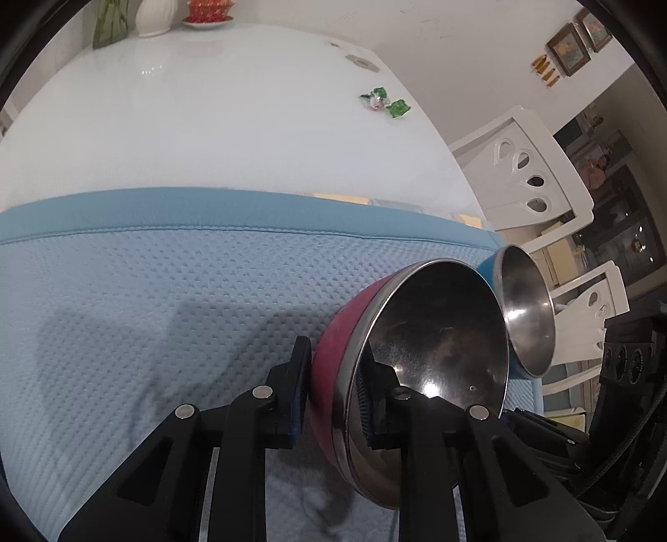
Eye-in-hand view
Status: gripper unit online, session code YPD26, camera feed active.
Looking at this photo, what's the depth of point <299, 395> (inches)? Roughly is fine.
3 inches.
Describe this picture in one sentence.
A black gripper holds the rim of a pink bowl with a shiny metal inside, above a light blue mat on a white table, with a blue bowl and white chairs nearby.
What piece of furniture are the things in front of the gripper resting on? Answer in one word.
Table
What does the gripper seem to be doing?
Grasping a pink metal bowl
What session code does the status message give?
YPD26
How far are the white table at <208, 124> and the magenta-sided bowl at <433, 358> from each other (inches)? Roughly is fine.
11 inches.
